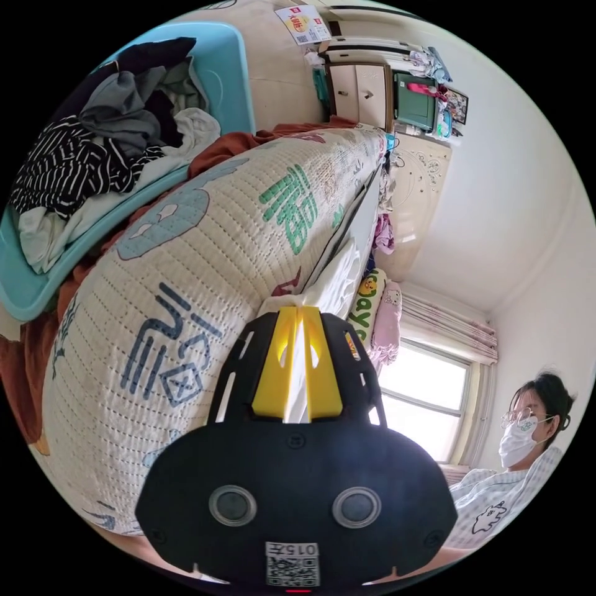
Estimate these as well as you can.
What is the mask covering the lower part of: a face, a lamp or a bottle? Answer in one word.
Face

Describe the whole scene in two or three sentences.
A gripper with yellow inner fingers is held over a bed with a pale quilted cover in a bright bedroom. A blue tub of clothes sits beside the bed, and a person wearing glasses and a white face mask is at the right. A window with curtains, some drawers and assorted belongings are in the background.

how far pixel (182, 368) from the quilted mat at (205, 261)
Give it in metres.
They're about 0.10 m apart.

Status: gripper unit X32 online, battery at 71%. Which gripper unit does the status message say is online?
Unit X32

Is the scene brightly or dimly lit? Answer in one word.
Brightly

